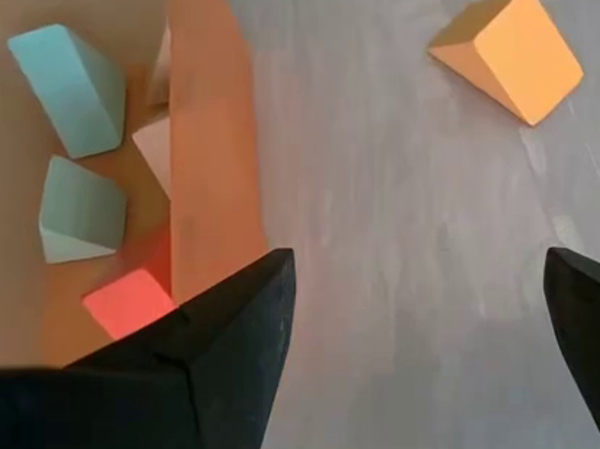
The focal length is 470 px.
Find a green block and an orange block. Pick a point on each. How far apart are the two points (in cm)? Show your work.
Green block: pixel (76, 78), depth ≈ 21.2 cm
Orange block: pixel (502, 45), depth ≈ 16.7 cm
Gap across the image ≈ 17.9 cm
Depth gap = 21.2 - 16.7 = 4.5 cm
Total distance = sqrt(gap across the image^2 + depth gap^2) = sqrt(17.9^2 + 4.5^2) = 18.5 cm
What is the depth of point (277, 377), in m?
0.09
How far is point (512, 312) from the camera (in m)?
0.16
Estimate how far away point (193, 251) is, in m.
0.13
